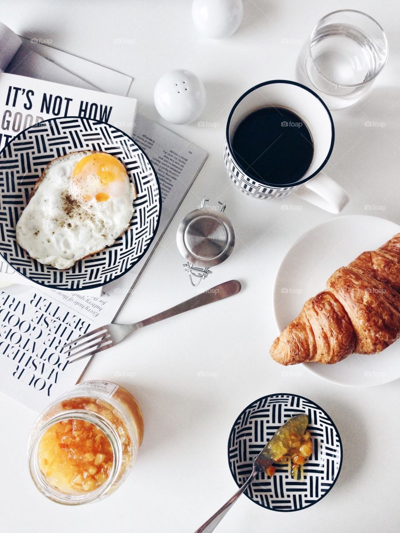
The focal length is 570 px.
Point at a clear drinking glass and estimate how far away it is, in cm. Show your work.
Location: (343, 57)
Edge pixels: (320, 96), (366, 15)
Apparent span = √((366 - 320)² + (96 - 15)²) = 93 px
Physical span ≈ 8.6 cm
Distance = focal length × physical span / apparent span = 570 × 8.6 / 93 = 52.7 cm
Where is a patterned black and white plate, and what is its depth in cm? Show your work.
Location: (282, 480)
Edge pixels: (250, 404), (318, 500)
Apparent span = √((318 - 250)² + (500 - 404)²) = 118 px
Physical span ≈ 10.9 cm
Distance = focal length × physical span / apparent span = 570 × 10.9 / 118 = 52.7 cm
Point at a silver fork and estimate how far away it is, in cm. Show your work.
Location: (122, 330)
Edge pixels: (63, 351), (239, 284)
Apparent span = √((239 - 63)² + (351 - 284)²) = 188 px
Physical span ≈ 17.8 cm
Distance = focal length × physical span / apparent span = 570 × 17.8 / 188 = 54.0 cm
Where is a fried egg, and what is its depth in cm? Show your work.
Location: (76, 209)
Edge pixels: (30, 255), (122, 163)
Apparent span = √((122 - 30)² + (255 - 163)²) = 130 px
Physical span ≈ 11.7 cm
Distance = focal length × physical span / apparent span = 570 × 11.7 / 130 = 51.3 cm
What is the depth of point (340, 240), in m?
0.529
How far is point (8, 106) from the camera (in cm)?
53.5
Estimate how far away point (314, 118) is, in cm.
49.4
